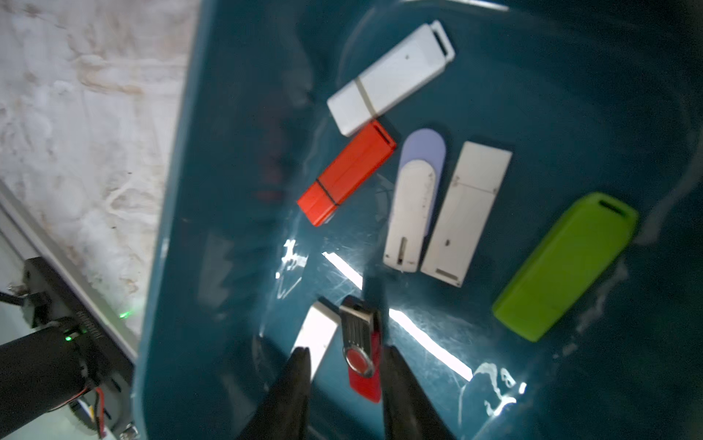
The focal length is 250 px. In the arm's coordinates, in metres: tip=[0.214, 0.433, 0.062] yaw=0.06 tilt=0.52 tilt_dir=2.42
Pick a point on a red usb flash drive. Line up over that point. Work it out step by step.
Red usb flash drive: at (359, 343)
Where the gripper would land: (366, 329)
Gap right in the image ≈ -0.003 m
Gap up in the image ≈ -0.008 m
Image right, in the arm's axes = (cos(yaw), sin(yaw)) = (cos(0.06), sin(0.06)) = (0.998, 0.060)
Image up, in the arm's axes = (-sin(yaw), cos(yaw)) = (-0.060, 0.998)
Move = gap right × image right + gap up × image up = -0.003 × (0.998, 0.060) + (-0.008) × (-0.060, 0.998) = (-0.003, -0.008) m
Goal = tip + move = (0.214, 0.433) + (-0.003, -0.008) = (0.211, 0.425) m
Distance to move = √((-0.003)² + (-0.008)²) = 0.009 m
Lined up to begin with (within 0.02 m)? 0.009 < 0.02, so yes
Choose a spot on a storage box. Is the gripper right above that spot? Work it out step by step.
Storage box: at (228, 191)
Where the gripper would land: (366, 329)
Gap right in the image ≈ -0.050 m
Gap up in the image ≈ 0.060 m
Image right, in the arm's axes = (cos(yaw), sin(yaw)) = (cos(0.06), sin(0.06)) = (0.998, 0.060)
Image up, in the arm's axes = (-sin(yaw), cos(yaw)) = (-0.060, 0.998)
Move = gap right × image right + gap up × image up = -0.050 × (0.998, 0.060) + 0.060 × (-0.060, 0.998) = (-0.053, 0.057) m
Goal = tip + move = (0.214, 0.433) + (-0.053, 0.057) = (0.161, 0.490) m
Distance to move = √((-0.053)² + 0.057²) = 0.078 m
Lined up (within 0.02 m)? 0.078 ≥ 0.02, so no
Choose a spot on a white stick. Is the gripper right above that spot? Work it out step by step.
White stick: at (317, 334)
Where the gripper would land: (366, 329)
Gap right in the image ≈ -0.032 m
Gap up in the image ≈ -0.015 m
Image right, in the arm's axes = (cos(yaw), sin(yaw)) = (cos(0.06), sin(0.06)) = (0.998, 0.060)
Image up, in the arm's axes = (-sin(yaw), cos(yaw)) = (-0.060, 0.998)
Move = gap right × image right + gap up × image up = -0.032 × (0.998, 0.060) + (-0.015) × (-0.060, 0.998) = (-0.031, -0.017) m
Goal = tip + move = (0.214, 0.433) + (-0.031, -0.017) = (0.183, 0.416) m
Distance to move = √((-0.031)² + (-0.017)²) = 0.035 m
Lined up (within 0.02 m)? 0.035 ≥ 0.02, so no
